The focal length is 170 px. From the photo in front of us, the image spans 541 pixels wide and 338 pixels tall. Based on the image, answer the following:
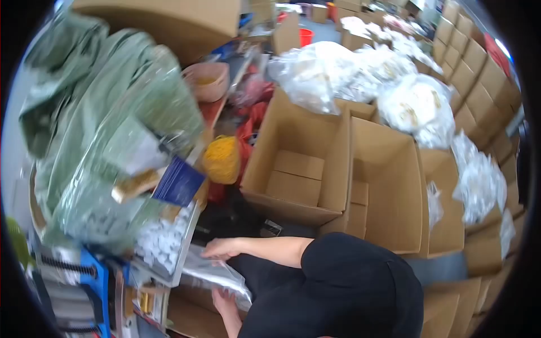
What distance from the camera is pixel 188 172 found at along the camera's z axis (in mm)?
306

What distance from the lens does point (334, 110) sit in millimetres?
739

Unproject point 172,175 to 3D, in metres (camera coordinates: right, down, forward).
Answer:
(-0.160, 0.016, 0.265)

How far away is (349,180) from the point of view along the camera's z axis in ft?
1.844

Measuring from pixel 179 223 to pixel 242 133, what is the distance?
0.644 meters

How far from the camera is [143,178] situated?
21.5 cm

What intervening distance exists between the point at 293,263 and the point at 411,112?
86.5 cm

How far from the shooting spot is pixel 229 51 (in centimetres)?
83.3

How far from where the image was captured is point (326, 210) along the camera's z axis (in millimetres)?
524

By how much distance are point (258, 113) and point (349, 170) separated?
27.28 inches

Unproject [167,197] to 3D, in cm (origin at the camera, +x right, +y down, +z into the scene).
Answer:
(-17.8, 5.7, 27.3)

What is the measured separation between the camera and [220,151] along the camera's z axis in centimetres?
41.7

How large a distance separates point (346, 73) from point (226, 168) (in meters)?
0.747

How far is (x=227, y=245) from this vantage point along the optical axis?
0.446 m

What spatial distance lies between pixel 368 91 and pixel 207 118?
804 mm

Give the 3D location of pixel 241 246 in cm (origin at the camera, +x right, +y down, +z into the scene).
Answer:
(-6.6, 21.7, 43.2)

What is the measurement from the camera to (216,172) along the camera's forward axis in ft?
1.348
